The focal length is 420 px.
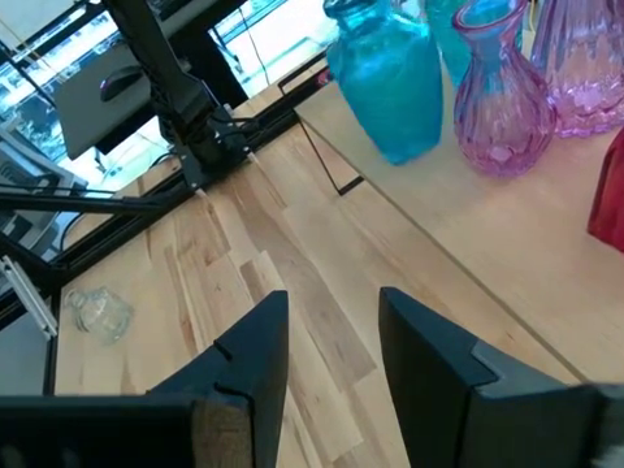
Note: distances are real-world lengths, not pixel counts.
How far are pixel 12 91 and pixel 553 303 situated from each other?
371.5 cm

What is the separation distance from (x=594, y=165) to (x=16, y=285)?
2.532ft

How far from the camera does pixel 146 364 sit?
0.53 m

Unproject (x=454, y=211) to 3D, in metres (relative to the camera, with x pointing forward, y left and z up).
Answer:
(0.295, -0.098, 0.016)

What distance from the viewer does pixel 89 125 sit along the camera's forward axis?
100.5 centimetres

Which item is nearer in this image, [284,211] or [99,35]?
[284,211]

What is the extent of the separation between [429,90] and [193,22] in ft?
2.66

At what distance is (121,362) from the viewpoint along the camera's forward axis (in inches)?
21.77

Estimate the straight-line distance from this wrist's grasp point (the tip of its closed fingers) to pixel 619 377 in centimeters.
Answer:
16.9

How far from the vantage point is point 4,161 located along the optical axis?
181.4 cm

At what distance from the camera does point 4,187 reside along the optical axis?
25.41 inches

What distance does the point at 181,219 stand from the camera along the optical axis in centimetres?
70.3

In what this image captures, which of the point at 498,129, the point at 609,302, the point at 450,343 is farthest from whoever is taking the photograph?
the point at 498,129

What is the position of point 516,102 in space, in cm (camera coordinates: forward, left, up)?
(25.4, -12.1, 7.8)

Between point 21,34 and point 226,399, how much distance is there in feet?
11.42

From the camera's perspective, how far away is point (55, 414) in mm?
34

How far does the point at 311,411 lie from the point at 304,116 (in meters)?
0.30

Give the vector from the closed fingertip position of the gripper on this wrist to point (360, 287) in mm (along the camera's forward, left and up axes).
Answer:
(360, -47, -41)

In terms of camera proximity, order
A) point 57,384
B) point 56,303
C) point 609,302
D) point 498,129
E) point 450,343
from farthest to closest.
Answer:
1. point 56,303
2. point 57,384
3. point 498,129
4. point 609,302
5. point 450,343

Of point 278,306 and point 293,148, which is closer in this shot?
point 278,306

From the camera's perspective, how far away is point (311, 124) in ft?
1.44

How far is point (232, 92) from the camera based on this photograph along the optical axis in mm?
1073

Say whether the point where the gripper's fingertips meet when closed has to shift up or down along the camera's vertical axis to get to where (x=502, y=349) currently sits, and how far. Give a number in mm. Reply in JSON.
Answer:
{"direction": "down", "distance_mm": 81}

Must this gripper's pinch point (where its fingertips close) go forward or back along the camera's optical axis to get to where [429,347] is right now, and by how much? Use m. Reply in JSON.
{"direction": "back", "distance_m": 0.036}

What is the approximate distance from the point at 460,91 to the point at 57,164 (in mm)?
2524

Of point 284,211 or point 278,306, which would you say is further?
point 284,211

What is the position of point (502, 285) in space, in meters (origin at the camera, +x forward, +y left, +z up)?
(0.250, -0.111, -0.030)
